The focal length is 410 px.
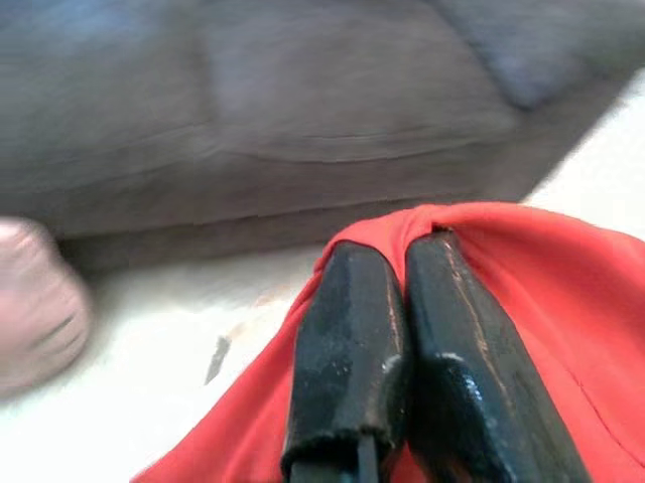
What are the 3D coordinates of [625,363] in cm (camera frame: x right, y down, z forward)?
(6.7, 2.9, 9.1)

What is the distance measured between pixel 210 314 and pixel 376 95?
1.614ft

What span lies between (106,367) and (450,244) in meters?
0.76

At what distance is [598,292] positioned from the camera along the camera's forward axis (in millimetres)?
99

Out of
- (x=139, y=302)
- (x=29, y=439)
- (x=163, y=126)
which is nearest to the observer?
(x=163, y=126)

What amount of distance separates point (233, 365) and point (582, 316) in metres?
0.68

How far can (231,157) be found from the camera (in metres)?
0.55

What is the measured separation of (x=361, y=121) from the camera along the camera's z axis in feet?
1.88

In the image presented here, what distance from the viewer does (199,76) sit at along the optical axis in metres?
0.55

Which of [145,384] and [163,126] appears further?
[145,384]

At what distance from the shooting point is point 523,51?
0.60 meters

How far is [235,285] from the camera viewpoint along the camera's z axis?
818 millimetres

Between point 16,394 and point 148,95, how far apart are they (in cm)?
52.4

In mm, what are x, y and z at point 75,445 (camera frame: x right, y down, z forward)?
(-376, 318, 614)

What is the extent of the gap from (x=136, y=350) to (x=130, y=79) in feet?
1.48

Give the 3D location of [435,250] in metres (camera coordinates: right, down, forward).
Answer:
(0.020, 0.003, 0.074)

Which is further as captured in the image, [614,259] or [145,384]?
[145,384]

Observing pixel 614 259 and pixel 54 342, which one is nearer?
pixel 614 259

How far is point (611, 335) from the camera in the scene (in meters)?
0.10

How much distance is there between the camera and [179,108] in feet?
1.73

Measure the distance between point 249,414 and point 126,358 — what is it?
0.71m

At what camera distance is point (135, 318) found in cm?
74.7

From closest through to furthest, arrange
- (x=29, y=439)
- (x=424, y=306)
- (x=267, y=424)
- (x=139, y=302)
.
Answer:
1. (x=424, y=306)
2. (x=267, y=424)
3. (x=29, y=439)
4. (x=139, y=302)
